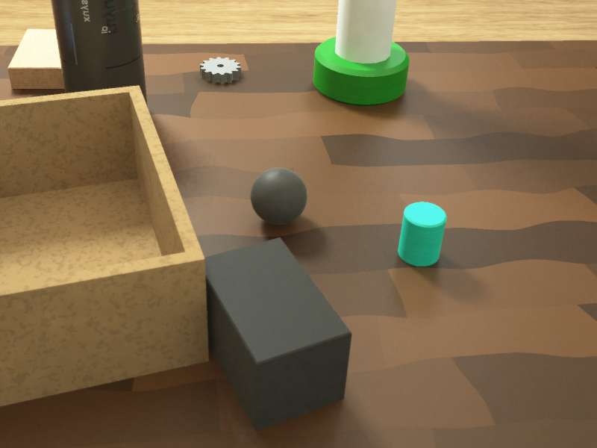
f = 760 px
Is the gap between the camera and the ball at pixel x=278, y=196 smaller than 0.22 meters? True or false?
False.
How much further from the lens than the surface at x=13, y=334 is the gear at pixel x=220, y=70?
Approx. 0.335 meters.
Of the cylinder at pixel x=422, y=234 and the box at pixel x=274, y=333, is the latter farther from the camera? True or false?
False.
Tell me how far it is between the box at pixel x=274, y=333 and the gear at pixel x=220, y=70.
Approx. 0.390 meters.
How far is it from the cylinder at pixel x=422, y=234 over to the ball at pixel x=278, y=196?
Approx. 0.099 meters.
need distance the surface at x=13, y=334 to the surface at x=424, y=222
Approx. 0.255 meters.
The surface at x=292, y=393: less than 0.24 meters from camera? True or false?
False.
